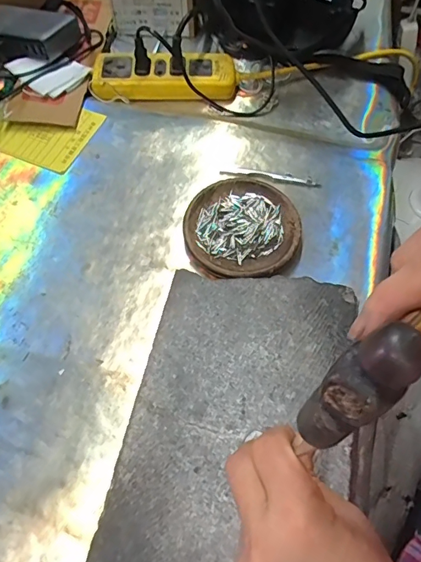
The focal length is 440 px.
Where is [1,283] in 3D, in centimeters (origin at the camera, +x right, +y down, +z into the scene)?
(-20.1, 0.2, 42.3)

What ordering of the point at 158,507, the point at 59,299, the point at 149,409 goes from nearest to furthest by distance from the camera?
the point at 158,507 → the point at 149,409 → the point at 59,299

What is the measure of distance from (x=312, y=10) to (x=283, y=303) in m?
0.44

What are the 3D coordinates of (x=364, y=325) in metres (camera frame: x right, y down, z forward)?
(0.062, 0.018, 0.176)

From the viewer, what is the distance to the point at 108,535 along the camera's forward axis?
10.76 inches

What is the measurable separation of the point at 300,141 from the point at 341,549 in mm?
414

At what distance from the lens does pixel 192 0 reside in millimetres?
562

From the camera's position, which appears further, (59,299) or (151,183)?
(151,183)

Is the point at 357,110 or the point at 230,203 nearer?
the point at 230,203

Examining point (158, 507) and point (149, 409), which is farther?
point (149, 409)

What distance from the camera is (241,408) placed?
0.31 meters

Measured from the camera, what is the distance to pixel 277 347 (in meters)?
0.33

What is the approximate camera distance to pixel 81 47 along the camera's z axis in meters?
0.58

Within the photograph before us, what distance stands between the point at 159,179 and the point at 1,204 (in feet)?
0.55

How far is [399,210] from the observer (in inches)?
40.20

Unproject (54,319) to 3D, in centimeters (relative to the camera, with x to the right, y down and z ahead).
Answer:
(-14.5, 3.5, 40.6)

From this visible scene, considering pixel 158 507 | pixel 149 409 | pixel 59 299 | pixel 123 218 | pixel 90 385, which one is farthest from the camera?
pixel 123 218

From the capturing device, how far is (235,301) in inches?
13.71

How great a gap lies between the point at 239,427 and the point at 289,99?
1.381 feet

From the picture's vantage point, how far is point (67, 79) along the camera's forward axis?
536 mm

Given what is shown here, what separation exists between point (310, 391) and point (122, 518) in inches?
5.93

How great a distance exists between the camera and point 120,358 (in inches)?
15.21

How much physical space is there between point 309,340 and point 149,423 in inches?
5.21
